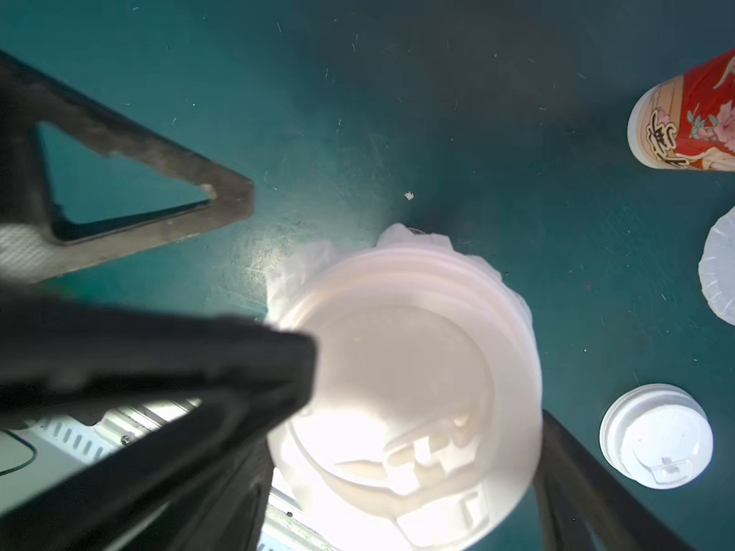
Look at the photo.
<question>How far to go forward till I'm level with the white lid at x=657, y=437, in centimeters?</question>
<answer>About 12 centimeters.</answer>
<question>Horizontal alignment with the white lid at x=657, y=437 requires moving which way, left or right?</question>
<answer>Right.</answer>
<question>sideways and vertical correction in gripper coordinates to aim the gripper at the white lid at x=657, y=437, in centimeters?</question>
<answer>23 centimeters to the right, 16 centimeters down.</answer>
